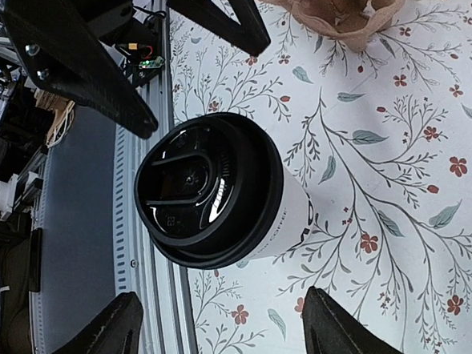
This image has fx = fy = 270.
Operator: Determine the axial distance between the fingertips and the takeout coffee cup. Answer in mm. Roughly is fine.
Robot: Around 42 mm forward.
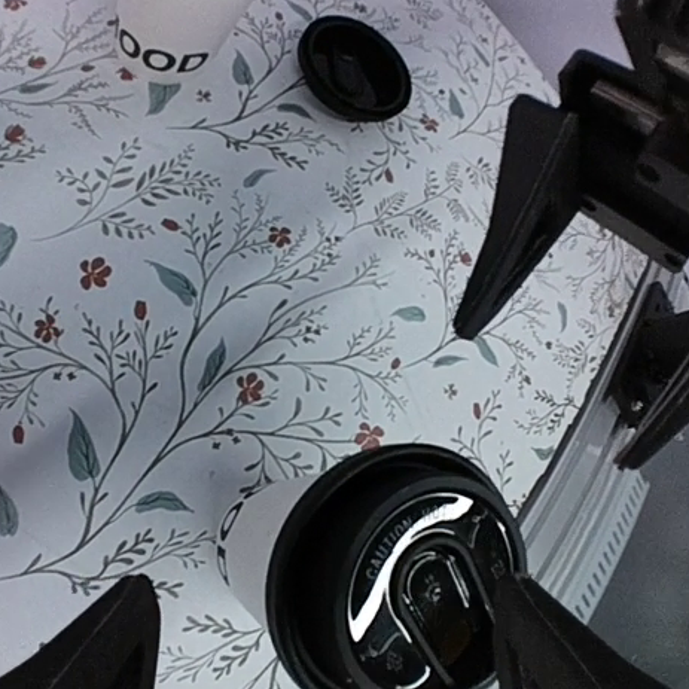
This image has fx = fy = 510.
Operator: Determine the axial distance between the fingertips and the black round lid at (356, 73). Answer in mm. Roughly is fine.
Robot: Around 327 mm forward.
